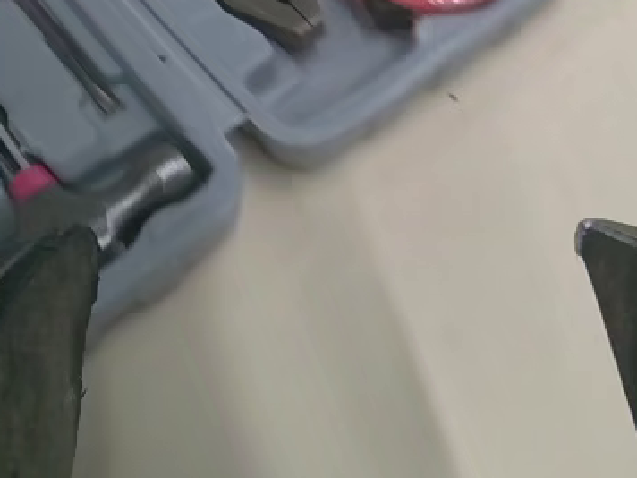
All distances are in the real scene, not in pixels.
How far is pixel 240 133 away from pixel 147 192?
0.032 metres

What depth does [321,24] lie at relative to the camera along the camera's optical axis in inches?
7.80

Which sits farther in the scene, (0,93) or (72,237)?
(0,93)

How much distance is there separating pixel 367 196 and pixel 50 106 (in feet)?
0.296

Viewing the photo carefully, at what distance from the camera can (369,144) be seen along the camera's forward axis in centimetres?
19.2

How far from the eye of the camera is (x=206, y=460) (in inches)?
6.44

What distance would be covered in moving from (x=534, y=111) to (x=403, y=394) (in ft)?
0.282

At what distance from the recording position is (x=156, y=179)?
0.576 ft

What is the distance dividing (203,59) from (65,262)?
11.6 centimetres

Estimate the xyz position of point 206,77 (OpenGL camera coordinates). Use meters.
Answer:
(-0.031, 0.044, -0.187)

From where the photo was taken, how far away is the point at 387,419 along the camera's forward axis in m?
0.166

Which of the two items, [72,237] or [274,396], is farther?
[274,396]

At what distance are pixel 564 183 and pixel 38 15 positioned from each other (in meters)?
0.159

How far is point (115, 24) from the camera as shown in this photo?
0.630ft

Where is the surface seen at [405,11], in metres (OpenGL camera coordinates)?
(0.025, 0.065, -0.197)

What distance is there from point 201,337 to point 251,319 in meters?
0.013

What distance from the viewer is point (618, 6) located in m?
0.206

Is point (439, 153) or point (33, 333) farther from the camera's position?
point (439, 153)

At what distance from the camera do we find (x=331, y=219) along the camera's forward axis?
0.184 meters

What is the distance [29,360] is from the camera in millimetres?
71

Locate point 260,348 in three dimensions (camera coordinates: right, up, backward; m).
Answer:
(-0.014, -0.026, -0.173)
